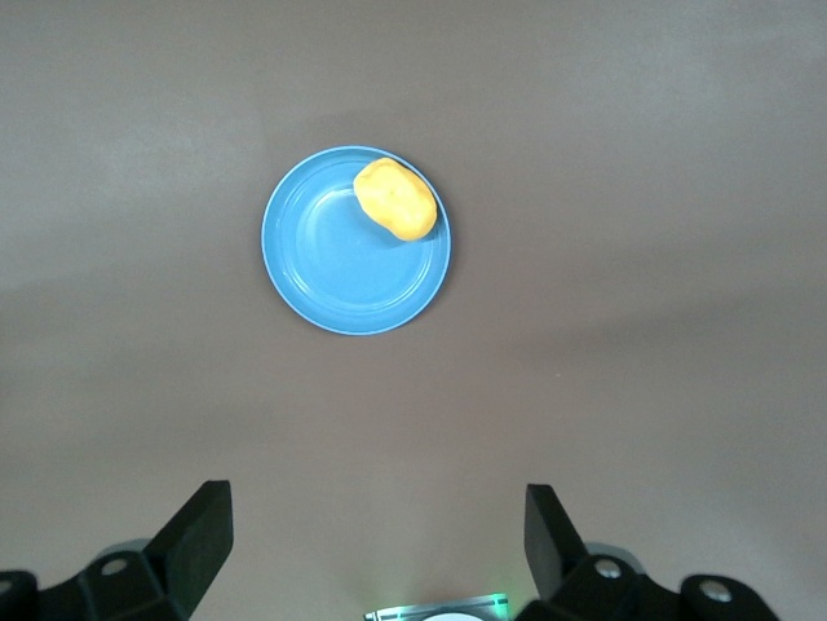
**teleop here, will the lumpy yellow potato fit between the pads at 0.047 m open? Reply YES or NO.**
NO

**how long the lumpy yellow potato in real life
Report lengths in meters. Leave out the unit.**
0.087

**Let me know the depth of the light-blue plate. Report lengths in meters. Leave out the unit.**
0.554

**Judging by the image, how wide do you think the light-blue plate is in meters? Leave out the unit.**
0.203

